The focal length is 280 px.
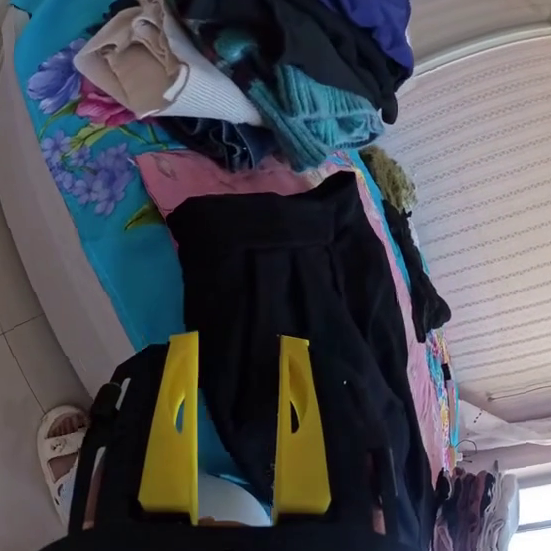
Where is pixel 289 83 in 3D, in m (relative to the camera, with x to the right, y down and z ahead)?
(0.016, -0.163, 0.214)

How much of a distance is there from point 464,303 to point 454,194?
826 millimetres

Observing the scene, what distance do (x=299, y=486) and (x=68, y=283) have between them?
14.20 inches

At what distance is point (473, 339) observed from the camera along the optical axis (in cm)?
198.4

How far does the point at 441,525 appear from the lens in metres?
0.64

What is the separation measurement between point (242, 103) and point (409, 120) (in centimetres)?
216.6

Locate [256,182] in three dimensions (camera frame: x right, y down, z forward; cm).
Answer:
(-2.1, -11.1, 33.1)

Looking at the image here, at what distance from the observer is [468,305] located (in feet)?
6.42

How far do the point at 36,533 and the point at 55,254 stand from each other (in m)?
0.67

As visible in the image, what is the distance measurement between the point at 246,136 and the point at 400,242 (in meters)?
1.03

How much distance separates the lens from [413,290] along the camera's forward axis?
3.494 feet

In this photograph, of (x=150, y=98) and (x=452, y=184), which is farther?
(x=452, y=184)

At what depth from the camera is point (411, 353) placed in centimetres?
78.8

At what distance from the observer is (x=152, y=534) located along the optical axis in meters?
0.04

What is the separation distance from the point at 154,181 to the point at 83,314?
193 millimetres

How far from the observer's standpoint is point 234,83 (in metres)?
0.23

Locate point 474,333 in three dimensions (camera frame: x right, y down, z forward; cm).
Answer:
(164.4, 38.6, 197.0)

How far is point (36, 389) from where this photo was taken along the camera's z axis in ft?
1.55

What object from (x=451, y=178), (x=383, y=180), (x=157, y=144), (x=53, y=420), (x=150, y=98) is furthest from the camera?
(x=451, y=178)

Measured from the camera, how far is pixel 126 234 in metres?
0.23

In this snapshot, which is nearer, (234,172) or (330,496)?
(330,496)

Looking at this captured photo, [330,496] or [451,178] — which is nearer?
[330,496]

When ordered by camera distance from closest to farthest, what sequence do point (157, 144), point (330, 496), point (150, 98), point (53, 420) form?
point (330, 496), point (150, 98), point (157, 144), point (53, 420)
